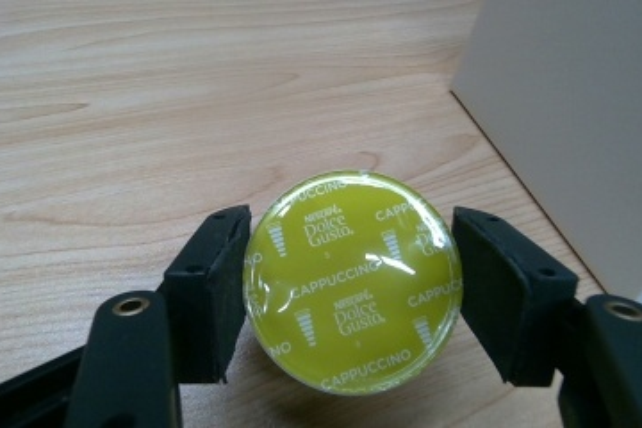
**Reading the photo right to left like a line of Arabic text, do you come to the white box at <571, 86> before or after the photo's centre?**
Before.

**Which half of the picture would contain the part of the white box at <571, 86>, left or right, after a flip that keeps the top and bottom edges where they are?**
Left.

